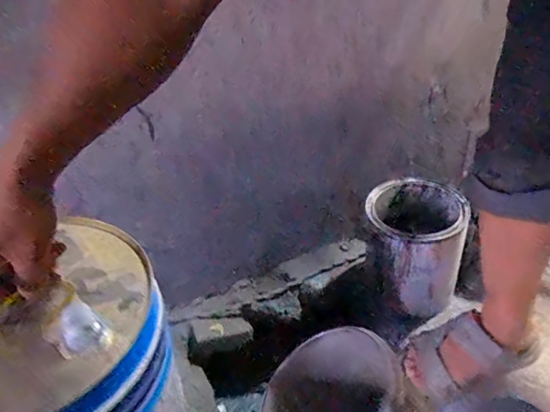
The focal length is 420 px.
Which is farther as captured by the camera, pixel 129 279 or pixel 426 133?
pixel 426 133

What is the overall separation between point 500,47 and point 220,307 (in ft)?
2.311

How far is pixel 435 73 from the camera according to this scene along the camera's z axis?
2.446 ft

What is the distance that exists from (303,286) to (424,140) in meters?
0.378

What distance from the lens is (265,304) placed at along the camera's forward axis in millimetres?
875

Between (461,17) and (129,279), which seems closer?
(129,279)

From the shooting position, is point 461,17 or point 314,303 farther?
point 314,303

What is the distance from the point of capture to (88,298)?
1.424ft

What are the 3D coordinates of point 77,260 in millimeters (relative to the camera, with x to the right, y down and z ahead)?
(-227, 63, 486)

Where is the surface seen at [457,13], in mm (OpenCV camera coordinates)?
(304, -321, 704)

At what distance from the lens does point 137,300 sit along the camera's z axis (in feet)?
1.443

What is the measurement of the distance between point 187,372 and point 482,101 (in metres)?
0.739

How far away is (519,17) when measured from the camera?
702mm

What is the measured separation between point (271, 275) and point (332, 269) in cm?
12.8

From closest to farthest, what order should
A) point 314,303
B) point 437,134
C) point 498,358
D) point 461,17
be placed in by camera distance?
point 498,358
point 461,17
point 437,134
point 314,303

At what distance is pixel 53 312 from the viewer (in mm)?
429

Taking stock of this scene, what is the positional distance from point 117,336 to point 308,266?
531 mm

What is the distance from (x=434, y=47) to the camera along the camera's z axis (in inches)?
28.60

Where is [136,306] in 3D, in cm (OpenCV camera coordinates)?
(-14.3, 10.3, 43.6)

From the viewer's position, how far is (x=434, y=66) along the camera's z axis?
0.741 metres

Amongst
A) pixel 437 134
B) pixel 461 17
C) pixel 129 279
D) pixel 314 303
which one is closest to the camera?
pixel 129 279

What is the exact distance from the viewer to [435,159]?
79.4 cm

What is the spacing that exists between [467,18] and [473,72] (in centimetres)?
9.3
